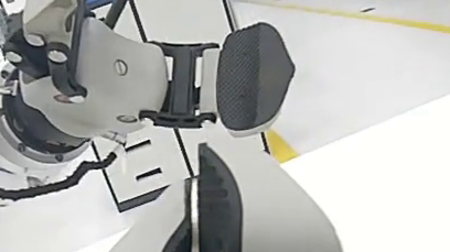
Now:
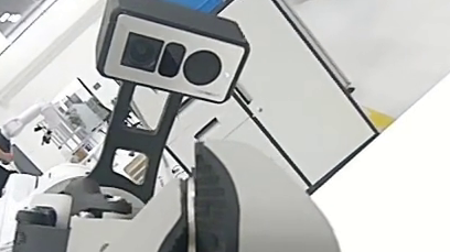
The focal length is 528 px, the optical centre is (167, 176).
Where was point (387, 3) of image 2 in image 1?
[309, 36]
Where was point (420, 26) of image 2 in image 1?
[329, 69]
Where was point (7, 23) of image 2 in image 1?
out of view
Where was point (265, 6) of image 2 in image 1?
out of view
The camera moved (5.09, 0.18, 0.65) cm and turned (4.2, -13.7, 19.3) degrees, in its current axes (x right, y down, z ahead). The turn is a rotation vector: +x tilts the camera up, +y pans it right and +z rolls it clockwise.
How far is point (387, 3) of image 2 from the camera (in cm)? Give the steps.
Same point in image 1: (309, 36)
Lens distortion: small
Without the rotation = (309, 36) rotated by (-4.2, 13.7, -19.3) degrees = (395, 3)
Disparity in x = 395 - 387 = 8 px, too small to triangulate
Depth ≈ 382.6 cm
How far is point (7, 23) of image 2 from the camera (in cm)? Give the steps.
Same point in image 1: out of view, so can't triangulate
Depth ≈ 585.4 cm
